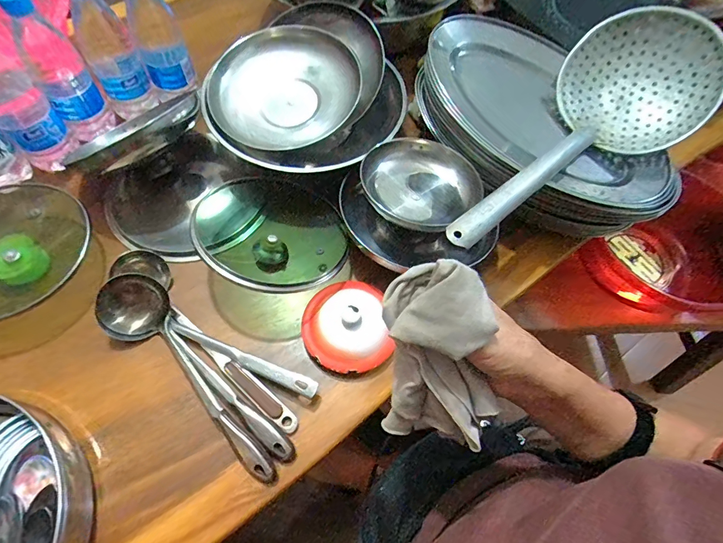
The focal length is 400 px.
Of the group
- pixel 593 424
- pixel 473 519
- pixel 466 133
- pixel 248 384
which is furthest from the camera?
pixel 466 133

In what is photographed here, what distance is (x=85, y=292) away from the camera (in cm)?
46.5

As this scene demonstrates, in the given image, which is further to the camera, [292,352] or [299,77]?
[299,77]

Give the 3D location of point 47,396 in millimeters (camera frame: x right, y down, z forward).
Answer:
(-313, 125, 403)

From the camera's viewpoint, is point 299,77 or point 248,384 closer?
point 248,384

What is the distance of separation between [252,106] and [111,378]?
0.358m

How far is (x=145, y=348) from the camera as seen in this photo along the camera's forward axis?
1.421 ft

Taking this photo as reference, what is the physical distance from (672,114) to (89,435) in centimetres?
73.7

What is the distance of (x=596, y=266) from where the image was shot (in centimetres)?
73.5

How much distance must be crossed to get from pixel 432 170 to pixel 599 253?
408 millimetres

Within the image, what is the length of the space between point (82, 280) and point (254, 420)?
268 millimetres

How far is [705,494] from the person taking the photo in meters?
0.221

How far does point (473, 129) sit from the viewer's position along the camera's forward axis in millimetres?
462

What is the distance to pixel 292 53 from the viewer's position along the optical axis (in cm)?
51.4

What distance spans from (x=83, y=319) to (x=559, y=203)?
552 millimetres

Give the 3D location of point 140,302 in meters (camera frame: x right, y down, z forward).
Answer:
(-0.231, 0.032, 0.424)

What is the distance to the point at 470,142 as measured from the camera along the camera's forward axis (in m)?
0.473

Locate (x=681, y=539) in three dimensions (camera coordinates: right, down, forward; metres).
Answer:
(0.166, 0.139, 0.209)

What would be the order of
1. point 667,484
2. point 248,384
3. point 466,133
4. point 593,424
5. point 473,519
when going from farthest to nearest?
point 466,133 → point 248,384 → point 473,519 → point 593,424 → point 667,484

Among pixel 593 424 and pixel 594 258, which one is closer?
pixel 593 424

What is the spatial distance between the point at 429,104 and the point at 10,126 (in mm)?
508

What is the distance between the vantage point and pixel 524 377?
0.300 meters

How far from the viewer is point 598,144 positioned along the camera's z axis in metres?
0.500
